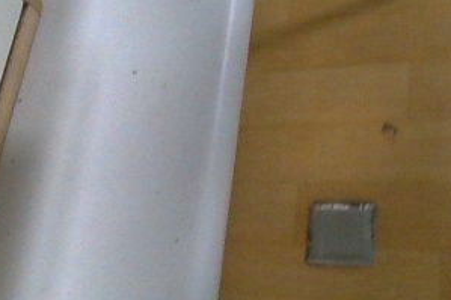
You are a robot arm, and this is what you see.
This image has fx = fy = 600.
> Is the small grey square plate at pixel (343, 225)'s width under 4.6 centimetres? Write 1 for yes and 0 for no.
0
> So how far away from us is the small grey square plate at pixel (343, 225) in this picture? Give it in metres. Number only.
1.059
